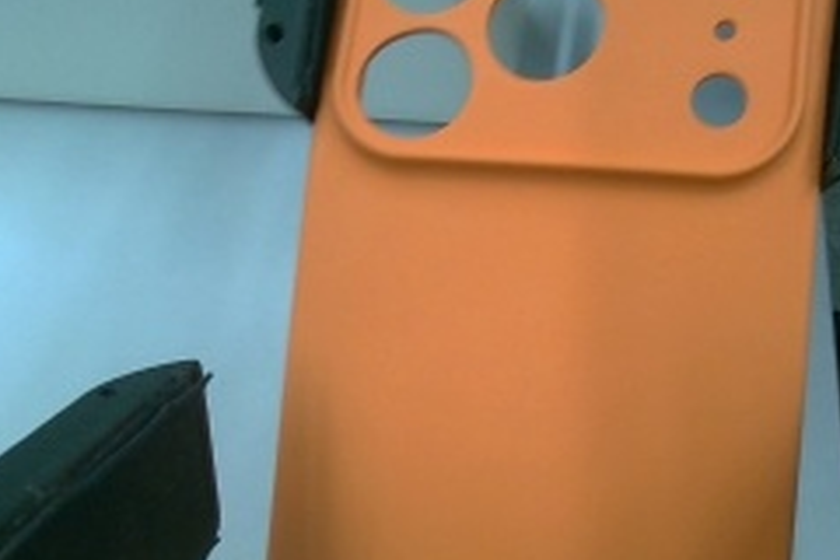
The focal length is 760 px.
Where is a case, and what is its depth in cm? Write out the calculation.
Pixel: (558, 411)
Edge pixels: (294, 321), (807, 365)
Span in the image = √((807 - 294)² + (365 - 321)²) = 515 px
Physical span ≈ 6.9 cm
Distance from the camera = focal length × physical span / span in the image = 760 × 6.9 / 515 = 10.2 cm
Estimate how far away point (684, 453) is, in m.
0.099
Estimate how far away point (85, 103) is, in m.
0.295
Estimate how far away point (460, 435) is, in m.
0.102
